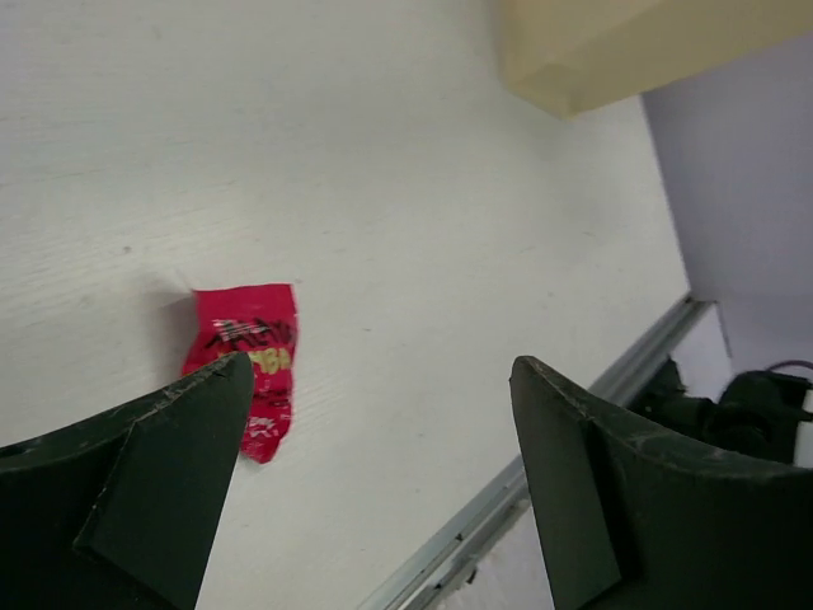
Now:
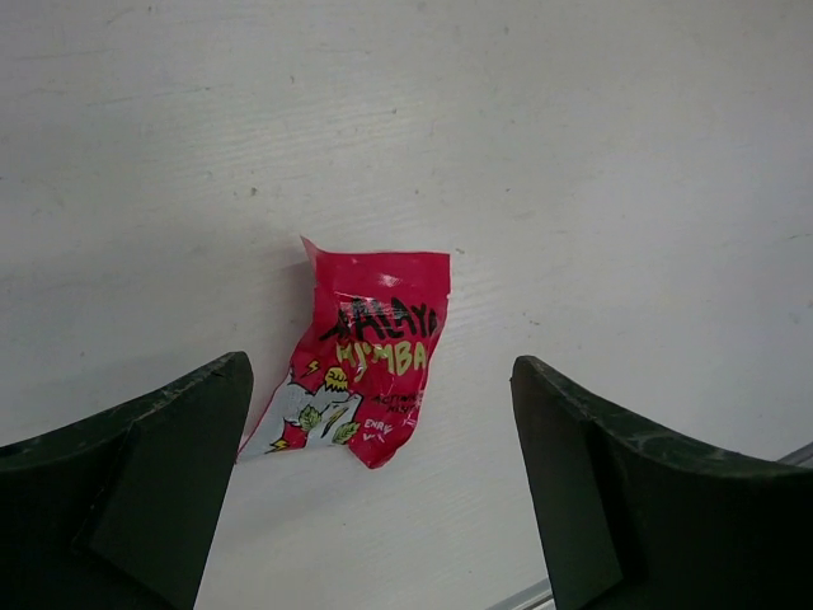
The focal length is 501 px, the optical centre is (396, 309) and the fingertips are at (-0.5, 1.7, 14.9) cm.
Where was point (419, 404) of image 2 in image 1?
[291, 399]
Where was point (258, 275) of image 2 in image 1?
[140, 315]
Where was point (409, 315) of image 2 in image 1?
[270, 329]
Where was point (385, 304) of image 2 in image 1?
[250, 323]
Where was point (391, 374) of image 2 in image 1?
[265, 374]
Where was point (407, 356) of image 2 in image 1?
[274, 359]
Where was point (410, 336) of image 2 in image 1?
[274, 343]
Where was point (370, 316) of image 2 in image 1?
[240, 334]
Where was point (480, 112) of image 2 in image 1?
[294, 179]
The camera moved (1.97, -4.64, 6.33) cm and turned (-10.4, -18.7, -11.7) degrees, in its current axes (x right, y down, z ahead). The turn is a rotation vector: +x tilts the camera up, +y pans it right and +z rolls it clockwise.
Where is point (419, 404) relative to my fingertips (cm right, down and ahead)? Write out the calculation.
Same point in image 1: (291, 399)
Lens distortion: small
With the camera's turn undone = (291, 399) rotated by (10.4, 18.7, 11.7) degrees = (450, 300)
Disparity in y = 300 − 404 = -104 px
Pixels from centre = 300 − 309 = -9 px
Depth = (focal length × move down − pixels from centre × move ahead) ÷ disparity = (501 × (-4.64) − (-9) × 6.33) ÷ (-104) = (-2324.64 − (-56.97)) ÷ (-104) = -2267.67 ÷ (-104) = 21.8 cm
Right of the camera = (x − centre x) × depth ÷ focal length = (419 − 396) × 21.8 ÷ 501 = 1.0 cm
Down from the camera = (y − centre y) × depth ÷ focal length = (404 − 309) × 21.8 ÷ 501 = 4.1 cm
From the fingertips = (right, down, depth) − fingertips = (1.0, 4.1, 21.8) − (-0.5, 1.7, 14.9) = (1.5, 2.4, 6.9) cm
If I closed now, would that point be between the fingertips? no
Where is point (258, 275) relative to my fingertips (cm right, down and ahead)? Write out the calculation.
Same point in image 1: (140, 315)
Lens distortion: small
With the camera's turn undone = (140, 315) rotated by (10.4, 18.7, 11.7) degrees = (331, 195)
Disparity in y = 195 − 275 = -80 px
Pixels from centre = 195 − 309 = -114 px
Depth = (focal length × move down − pixels from centre × move ahead) ÷ disparity = (501 × (-4.64) − (-114) × 6.33) ÷ (-80) = (-2324.64 − (-721.62)) ÷ (-80) = -1603.02 ÷ (-80) = 20.0 cm
Right of the camera = (x − centre x) × depth ÷ focal length = (258 − 396) × 20.0 ÷ 501 = -5.5 cm
Down from the camera = (y − centre y) × depth ÷ focal length = (275 − 309) × 20.0 ÷ 501 = -1.4 cm
From the fingertips = (right, down, depth) − fingertips = (-5.5, -1.4, 20.0) − (-0.5, 1.7, 14.9) = (-5.0, -3.1, 5.1) cm
If I closed now, would that point be between the fingertips? no
